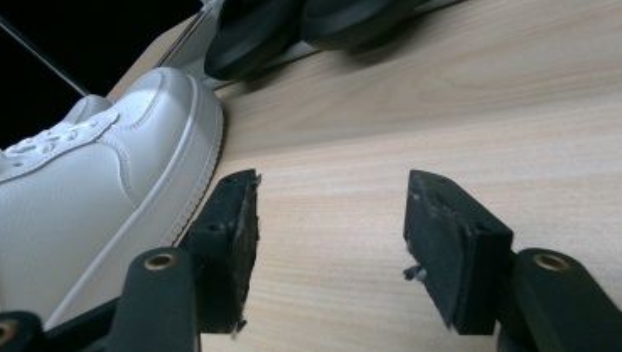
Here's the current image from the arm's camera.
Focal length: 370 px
Say whether the surface at <536, 110> is located less than 8 in from the camera that shot this.
yes
Which is the more distant of the surface at <535, 14> and the surface at <432, 337>?
surface at <535, 14>
What's the z-distance of the surface at <587, 258> from the camera? Report lengths in inches. Leave out the unit.
4.1
depth from camera for the surface at <508, 46>
Report lengths in inches. Leave out the unit.
6.8
Distance of the surface at <432, 337> relative to the surface at <536, 110>? Report lengths in inches. Leave out the unit.
3.7
